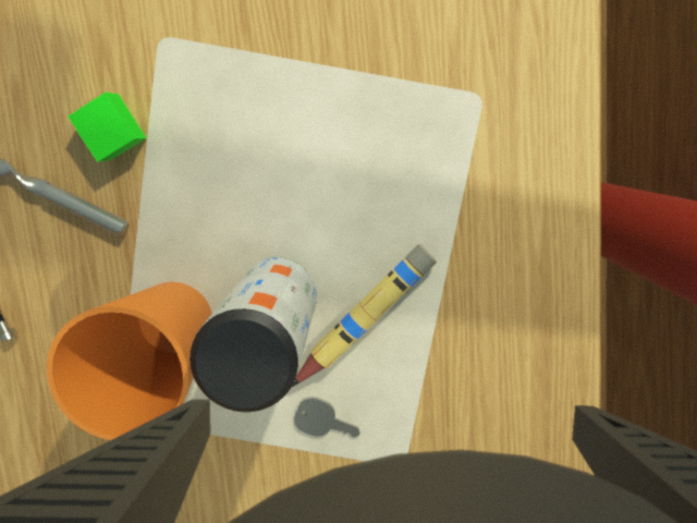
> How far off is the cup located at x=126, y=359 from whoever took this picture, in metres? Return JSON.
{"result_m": 0.403}
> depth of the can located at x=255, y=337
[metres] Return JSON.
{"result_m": 0.294}
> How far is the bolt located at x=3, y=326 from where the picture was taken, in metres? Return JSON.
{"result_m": 0.429}
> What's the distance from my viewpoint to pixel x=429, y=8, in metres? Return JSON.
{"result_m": 0.389}
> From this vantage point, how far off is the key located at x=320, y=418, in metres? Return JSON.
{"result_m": 0.443}
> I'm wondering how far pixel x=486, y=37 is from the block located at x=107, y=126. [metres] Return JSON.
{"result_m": 0.245}
